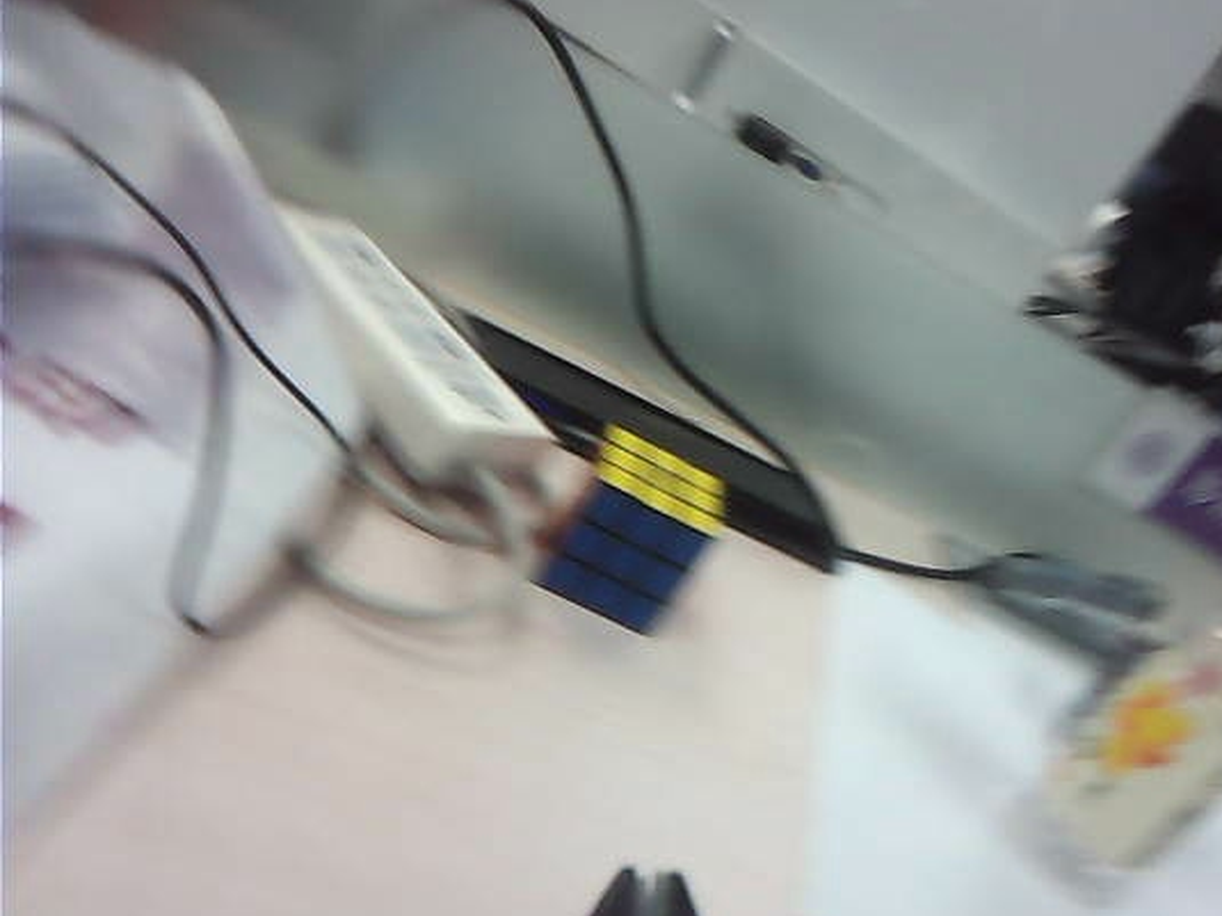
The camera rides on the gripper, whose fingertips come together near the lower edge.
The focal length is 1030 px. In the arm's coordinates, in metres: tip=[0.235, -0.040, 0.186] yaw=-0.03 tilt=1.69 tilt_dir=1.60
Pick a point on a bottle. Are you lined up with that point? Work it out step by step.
Bottle: pixel (1166, 754)
Spot straight below the gripper: below the image
Error right in the image ≈ 0.266 m
Error up in the image ≈ 0.306 m
Image right, in the arm's axes = (cos(yaw), sin(yaw)) = (cos(-0.03), sin(-0.03)) = (1.000, -0.030)
Image up, in the arm's axes = (-sin(yaw), cos(yaw)) = (0.030, 1.000)
Move = error right × image right + error up × image up = 0.266 × (1.000, -0.030) + 0.306 × (0.030, 1.000) = (0.275, 0.298) m
Goal = tip + move = (0.235, -0.040) + (0.275, 0.298) = (0.510, 0.258) m
Length of the move = √(0.275² + 0.298²) = 0.405 m
Lined up (within 0.02 m)? 0.405 ≥ 0.02, so no
